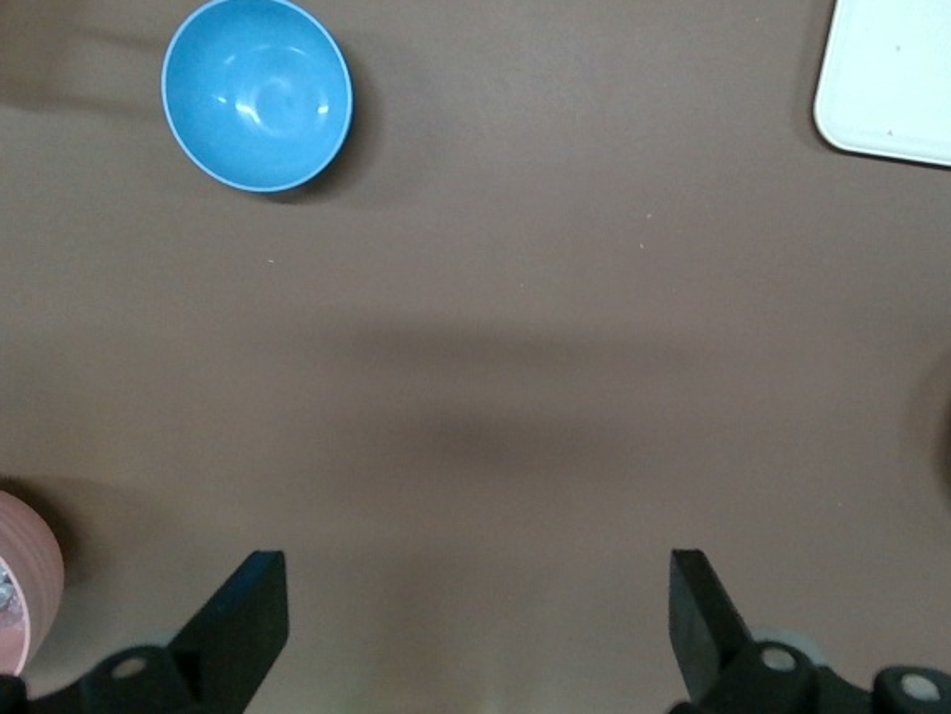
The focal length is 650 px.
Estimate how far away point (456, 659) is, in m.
0.600
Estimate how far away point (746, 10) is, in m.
0.492
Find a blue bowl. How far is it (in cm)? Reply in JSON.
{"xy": [256, 83], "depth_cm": 49.1}
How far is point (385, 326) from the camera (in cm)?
54.0
